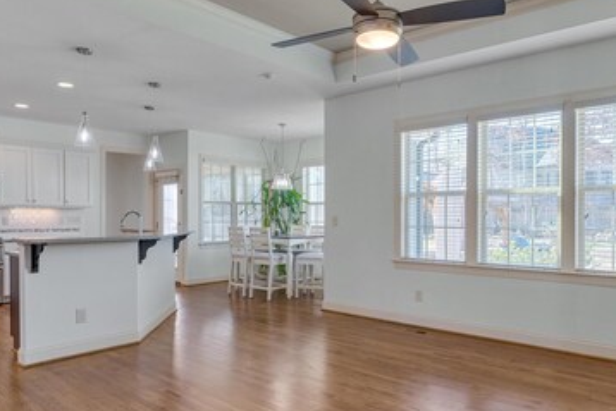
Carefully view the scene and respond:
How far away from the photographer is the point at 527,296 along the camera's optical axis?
14.9 ft

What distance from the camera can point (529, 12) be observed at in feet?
13.5

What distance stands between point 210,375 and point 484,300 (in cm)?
277

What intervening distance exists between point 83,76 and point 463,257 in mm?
4423

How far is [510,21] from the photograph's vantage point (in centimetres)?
423

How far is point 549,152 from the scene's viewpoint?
4504 mm

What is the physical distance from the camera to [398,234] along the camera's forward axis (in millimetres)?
5512

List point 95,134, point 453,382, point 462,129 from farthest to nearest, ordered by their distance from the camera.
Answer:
point 95,134
point 462,129
point 453,382

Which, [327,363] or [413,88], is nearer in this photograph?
[327,363]

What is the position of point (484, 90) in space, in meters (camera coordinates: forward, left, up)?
(4.91, -1.77, 1.15)

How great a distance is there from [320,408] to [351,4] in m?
2.39

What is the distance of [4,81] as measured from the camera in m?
5.38

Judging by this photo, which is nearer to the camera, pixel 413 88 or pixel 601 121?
pixel 601 121

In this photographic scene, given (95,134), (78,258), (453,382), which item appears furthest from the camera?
(95,134)

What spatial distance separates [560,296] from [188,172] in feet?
19.6

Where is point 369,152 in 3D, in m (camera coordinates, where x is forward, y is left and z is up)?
(5.84, -0.73, 0.63)

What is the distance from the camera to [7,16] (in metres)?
3.66

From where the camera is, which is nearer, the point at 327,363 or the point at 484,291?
the point at 327,363

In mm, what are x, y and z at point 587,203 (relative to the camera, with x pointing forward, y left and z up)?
(4257, -2444, 12)

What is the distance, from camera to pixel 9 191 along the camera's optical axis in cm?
698

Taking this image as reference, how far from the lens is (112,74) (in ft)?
16.9

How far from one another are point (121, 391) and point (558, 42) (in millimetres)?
4484

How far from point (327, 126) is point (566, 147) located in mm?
2822
